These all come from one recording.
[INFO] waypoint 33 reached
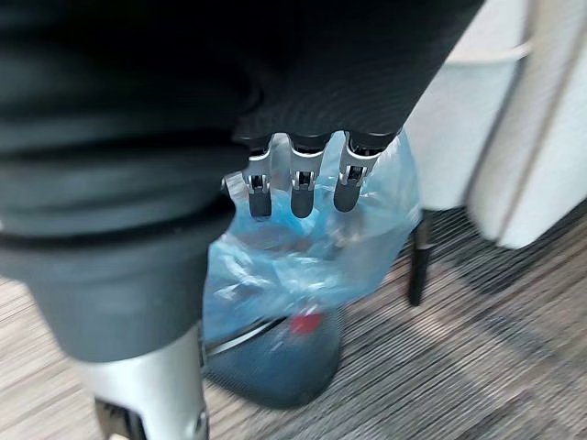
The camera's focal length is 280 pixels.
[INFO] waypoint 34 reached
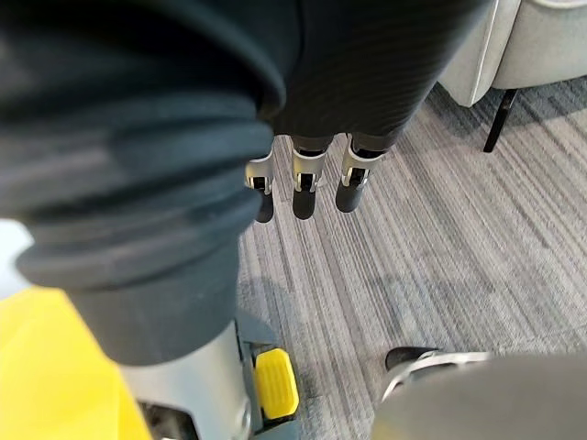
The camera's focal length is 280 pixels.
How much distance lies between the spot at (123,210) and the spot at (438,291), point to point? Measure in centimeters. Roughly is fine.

61 cm

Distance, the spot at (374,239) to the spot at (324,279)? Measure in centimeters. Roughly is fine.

14 cm

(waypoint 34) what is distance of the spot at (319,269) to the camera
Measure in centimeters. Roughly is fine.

64 cm

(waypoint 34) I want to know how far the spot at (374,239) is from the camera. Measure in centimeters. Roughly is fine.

62 cm

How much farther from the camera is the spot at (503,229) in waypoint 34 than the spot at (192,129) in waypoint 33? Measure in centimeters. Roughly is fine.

49 cm

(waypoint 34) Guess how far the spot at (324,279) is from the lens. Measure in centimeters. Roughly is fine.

63 cm

